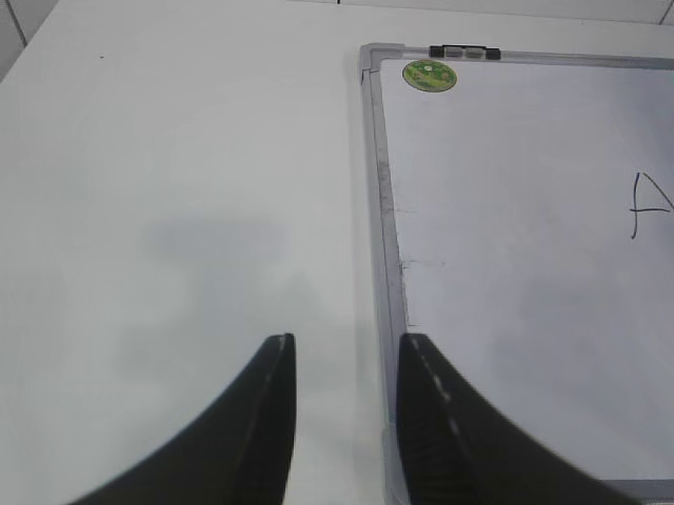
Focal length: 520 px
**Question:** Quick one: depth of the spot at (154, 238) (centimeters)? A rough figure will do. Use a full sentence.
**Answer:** The estimated depth of the spot at (154, 238) from the camera is 39 centimeters.

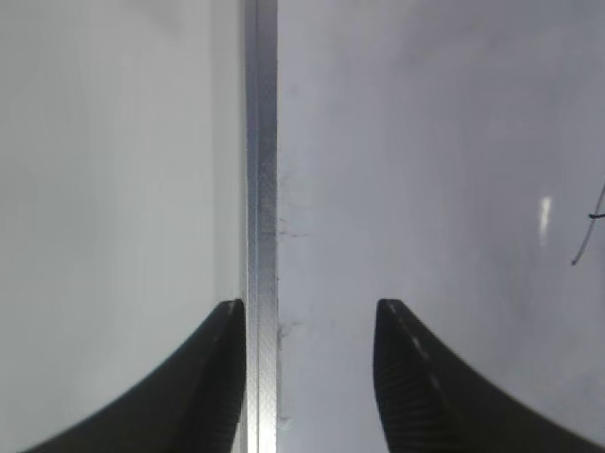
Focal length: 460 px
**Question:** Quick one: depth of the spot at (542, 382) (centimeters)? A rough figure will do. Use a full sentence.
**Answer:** The estimated depth of the spot at (542, 382) from the camera is 29 centimeters.

